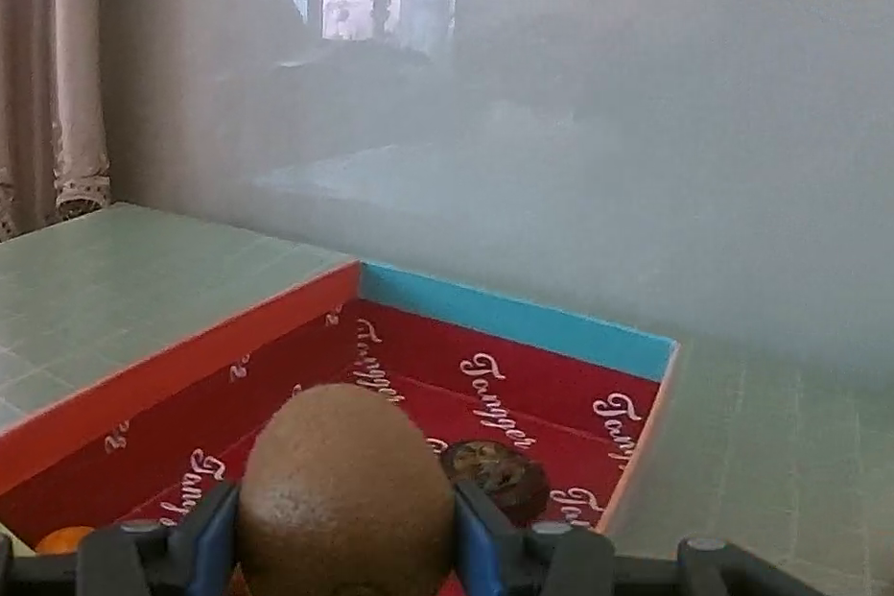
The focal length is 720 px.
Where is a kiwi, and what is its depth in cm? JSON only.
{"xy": [343, 536], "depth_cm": 11.0}
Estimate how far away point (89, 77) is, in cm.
66.9
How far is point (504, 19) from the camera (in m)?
0.476
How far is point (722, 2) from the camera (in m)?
0.384
